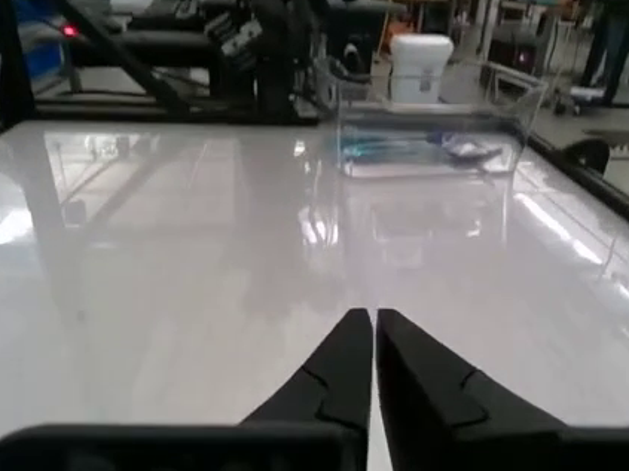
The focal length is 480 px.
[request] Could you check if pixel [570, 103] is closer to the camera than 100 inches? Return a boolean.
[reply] False
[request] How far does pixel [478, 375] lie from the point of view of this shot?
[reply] Around 7 centimeters.
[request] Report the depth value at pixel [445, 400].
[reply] Around 6 centimeters.
